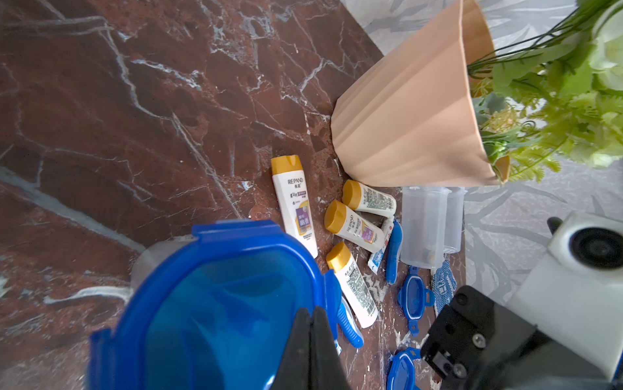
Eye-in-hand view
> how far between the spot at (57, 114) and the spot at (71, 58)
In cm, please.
Somewhere around 4 centimetres.
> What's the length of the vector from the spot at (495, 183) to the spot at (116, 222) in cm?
Straight line: 36 centimetres.
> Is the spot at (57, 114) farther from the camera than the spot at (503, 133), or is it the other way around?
The spot at (503, 133) is farther.
